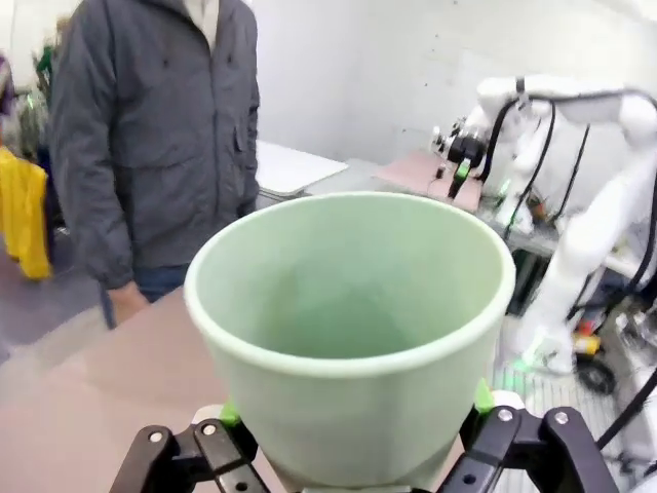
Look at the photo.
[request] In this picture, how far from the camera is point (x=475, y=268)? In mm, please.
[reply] Approximately 100 mm
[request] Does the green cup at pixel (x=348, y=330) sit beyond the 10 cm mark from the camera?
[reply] Yes
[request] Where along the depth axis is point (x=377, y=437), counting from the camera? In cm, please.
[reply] Approximately 7.2 cm
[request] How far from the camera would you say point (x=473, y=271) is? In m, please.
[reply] Approximately 0.101 m
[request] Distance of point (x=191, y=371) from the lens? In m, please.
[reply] Approximately 0.513 m
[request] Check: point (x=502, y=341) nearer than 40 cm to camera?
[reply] No
